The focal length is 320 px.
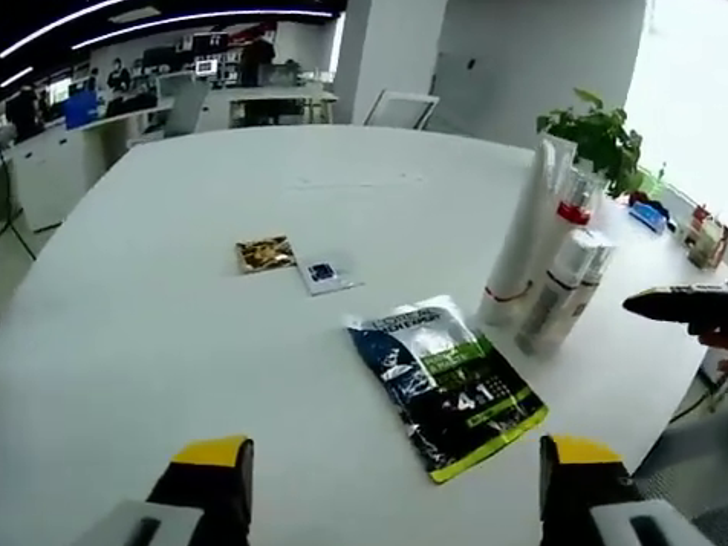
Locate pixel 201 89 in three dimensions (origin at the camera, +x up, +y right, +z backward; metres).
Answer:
(1.143, -1.023, -1.580)

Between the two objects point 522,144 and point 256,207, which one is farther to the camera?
point 522,144

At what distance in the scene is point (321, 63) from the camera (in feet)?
14.706

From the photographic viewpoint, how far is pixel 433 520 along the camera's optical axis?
0.151 m

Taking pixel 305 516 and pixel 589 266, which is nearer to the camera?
pixel 305 516

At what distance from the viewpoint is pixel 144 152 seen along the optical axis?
0.726m

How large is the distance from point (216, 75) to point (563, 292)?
209.09 inches

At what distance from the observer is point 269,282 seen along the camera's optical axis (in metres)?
0.324

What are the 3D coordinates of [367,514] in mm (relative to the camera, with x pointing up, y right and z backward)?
(-144, -1, -154)

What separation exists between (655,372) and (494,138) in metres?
3.066

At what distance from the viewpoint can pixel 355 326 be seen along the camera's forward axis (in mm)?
281

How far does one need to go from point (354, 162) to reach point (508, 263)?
19.86 inches

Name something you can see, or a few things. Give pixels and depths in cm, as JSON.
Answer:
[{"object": "white table", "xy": [170, 370], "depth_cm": 21.9}, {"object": "potted plant", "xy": [597, 136], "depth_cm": 69.3}, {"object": "tall white tube", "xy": [520, 234], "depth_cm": 24.8}, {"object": "red collar", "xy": [575, 210], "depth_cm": 24.7}]

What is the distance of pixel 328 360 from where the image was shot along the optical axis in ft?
0.823

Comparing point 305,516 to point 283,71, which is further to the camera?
point 283,71

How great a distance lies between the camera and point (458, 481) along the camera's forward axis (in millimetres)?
174

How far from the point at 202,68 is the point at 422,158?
4822 mm

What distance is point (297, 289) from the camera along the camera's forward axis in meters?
0.318
